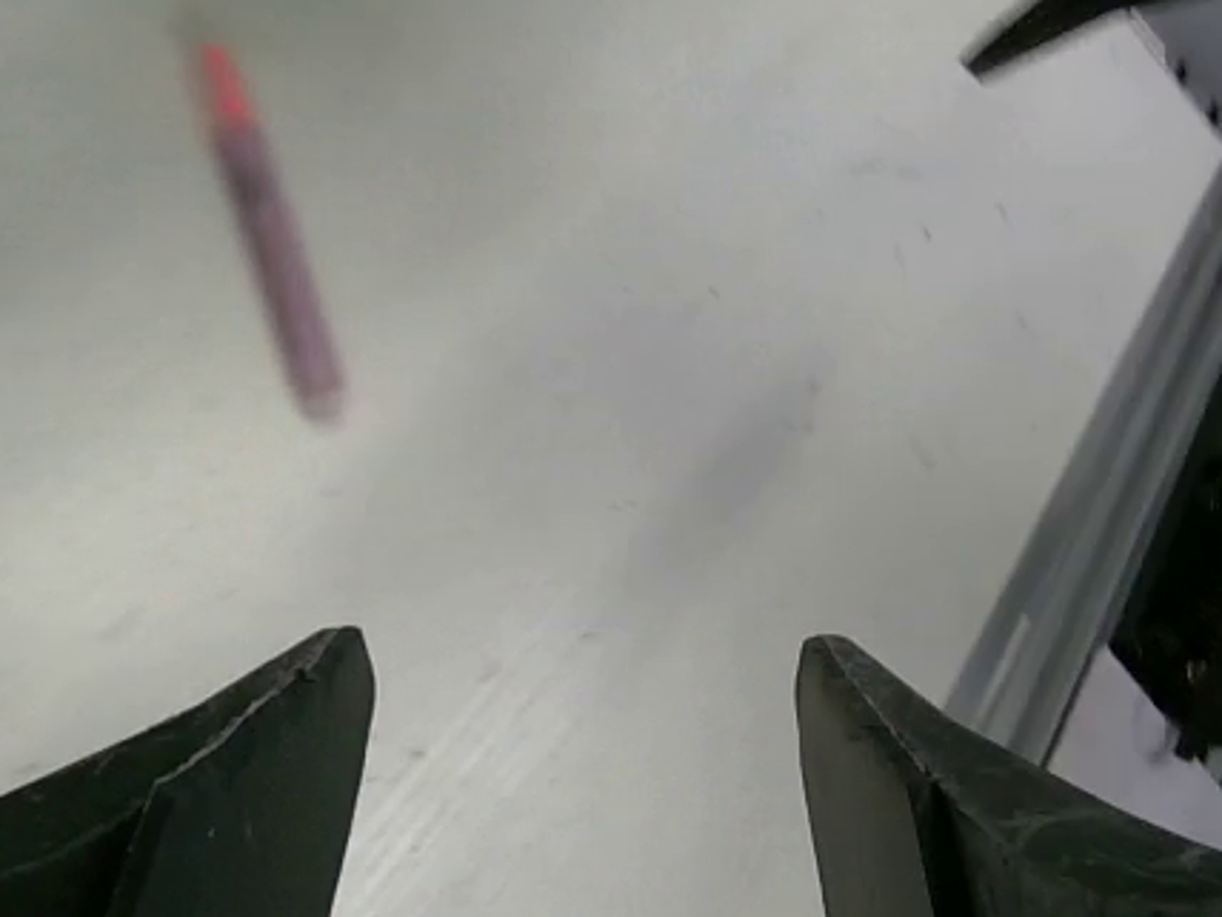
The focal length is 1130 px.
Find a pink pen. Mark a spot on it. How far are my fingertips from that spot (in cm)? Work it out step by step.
Where the fingertips would meet: at (577, 660), depth ≈ 14.9 cm
Pink pen: at (286, 281), depth ≈ 30.4 cm
Forward = object depth - fingertip depth = 30.4 - 14.9 = 15.5 cm
Right of the fingertips ≈ -8.5 cm
Down from the fingertips ≈ -8.5 cm
Straight-line distance = sqrt(forward^2 + right^2 + down^2) = sqrt(15.5^2 + (-8.5)^2 + (-8.5)^2) = 19.6 cm
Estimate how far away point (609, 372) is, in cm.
35.0
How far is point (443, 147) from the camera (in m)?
0.341
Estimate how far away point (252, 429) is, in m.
0.290
